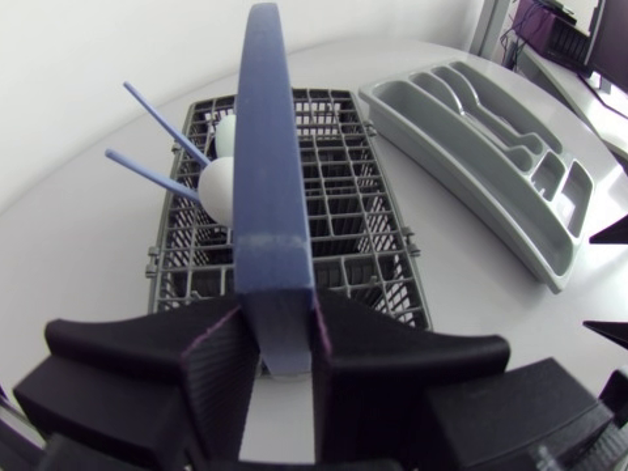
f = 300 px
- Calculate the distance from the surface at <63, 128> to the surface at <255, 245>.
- 48.9cm
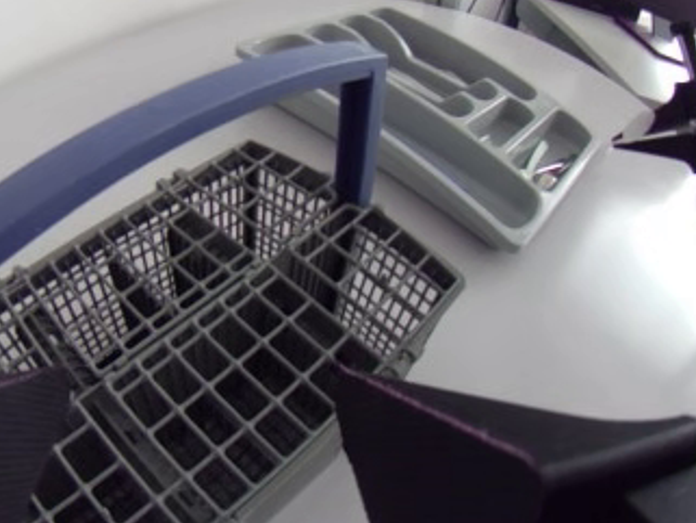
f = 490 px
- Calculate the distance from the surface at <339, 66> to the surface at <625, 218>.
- 47.3cm
